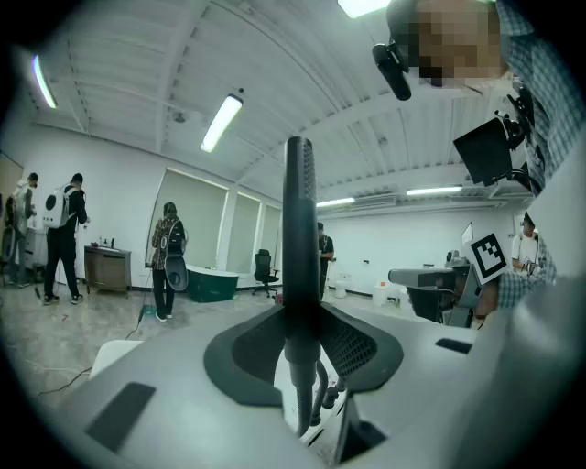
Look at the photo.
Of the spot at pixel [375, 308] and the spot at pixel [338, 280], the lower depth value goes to the spot at pixel [375, 308].
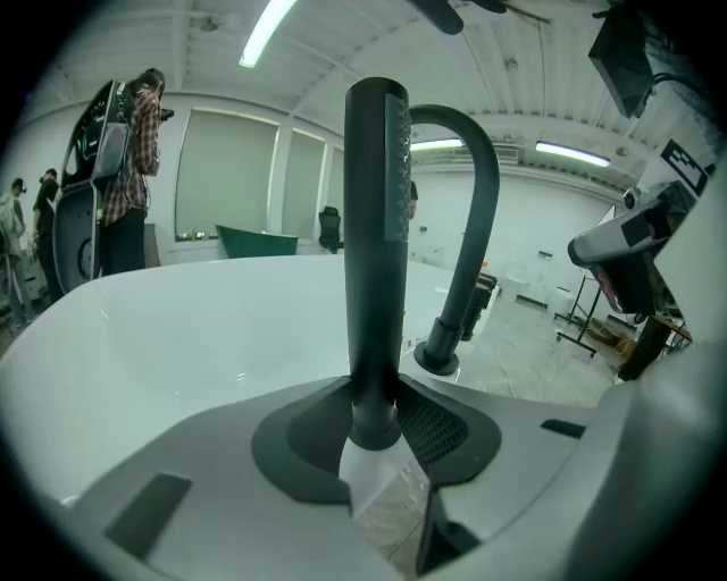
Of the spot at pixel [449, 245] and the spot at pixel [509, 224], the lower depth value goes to the spot at pixel [509, 224].
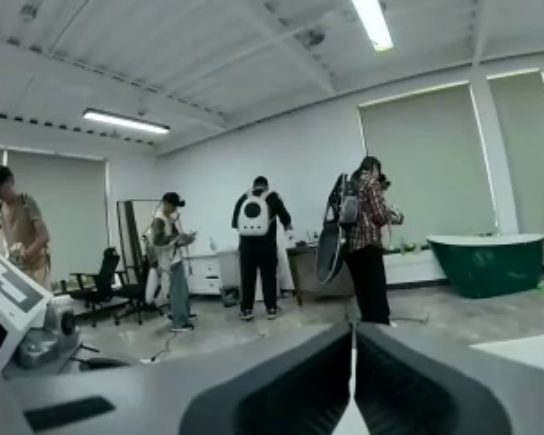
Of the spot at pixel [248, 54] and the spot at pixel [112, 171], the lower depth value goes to the spot at pixel [248, 54].
